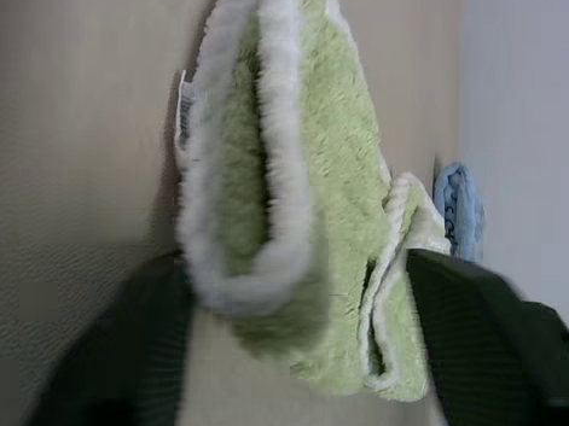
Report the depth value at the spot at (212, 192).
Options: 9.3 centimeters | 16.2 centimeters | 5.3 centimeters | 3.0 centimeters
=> 9.3 centimeters
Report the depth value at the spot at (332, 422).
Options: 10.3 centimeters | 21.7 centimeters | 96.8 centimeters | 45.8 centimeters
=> 21.7 centimeters
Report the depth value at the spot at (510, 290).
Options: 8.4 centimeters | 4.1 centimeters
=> 8.4 centimeters
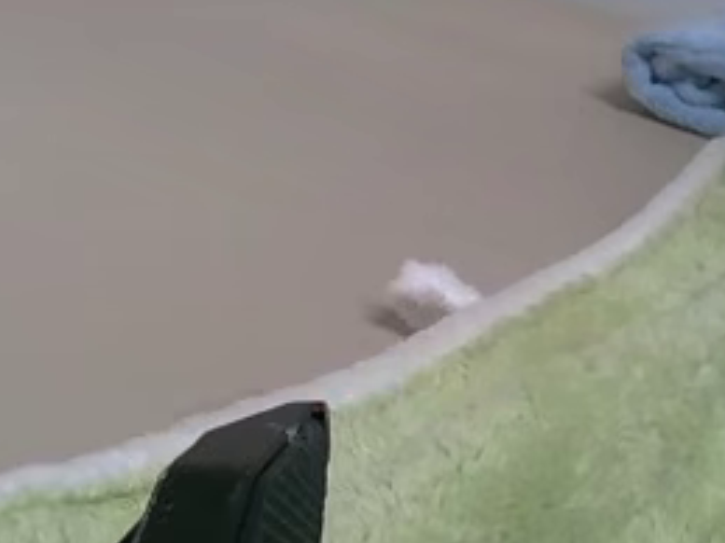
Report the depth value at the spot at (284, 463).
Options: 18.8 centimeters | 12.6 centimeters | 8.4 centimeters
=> 8.4 centimeters
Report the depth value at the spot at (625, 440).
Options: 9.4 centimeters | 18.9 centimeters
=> 18.9 centimeters
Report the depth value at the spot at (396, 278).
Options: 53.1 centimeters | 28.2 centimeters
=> 28.2 centimeters
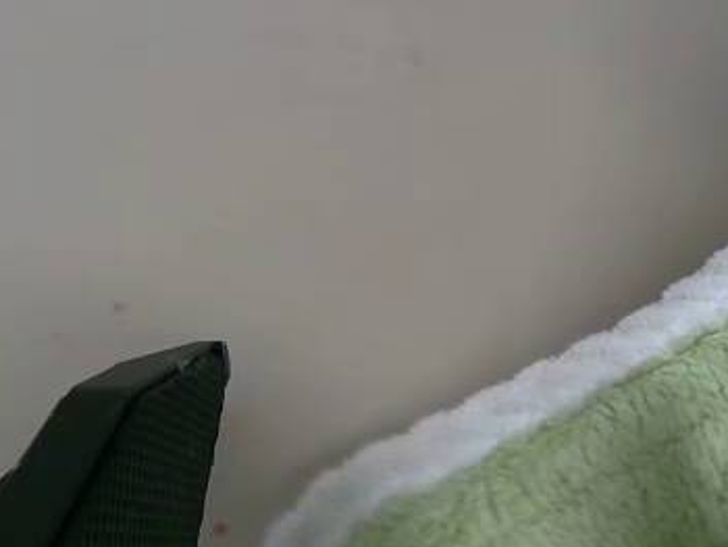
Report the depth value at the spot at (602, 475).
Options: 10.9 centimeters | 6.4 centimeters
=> 10.9 centimeters
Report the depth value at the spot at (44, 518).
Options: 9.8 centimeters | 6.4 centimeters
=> 6.4 centimeters
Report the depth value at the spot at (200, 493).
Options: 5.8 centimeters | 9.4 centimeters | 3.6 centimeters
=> 9.4 centimeters
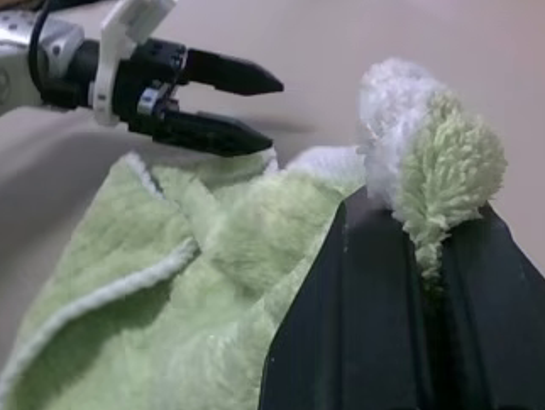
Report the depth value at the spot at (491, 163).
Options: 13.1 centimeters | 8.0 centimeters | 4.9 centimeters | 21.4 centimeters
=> 8.0 centimeters
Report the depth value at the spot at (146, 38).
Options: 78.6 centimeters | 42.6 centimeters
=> 42.6 centimeters
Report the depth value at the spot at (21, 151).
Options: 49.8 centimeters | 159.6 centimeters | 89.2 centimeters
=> 49.8 centimeters
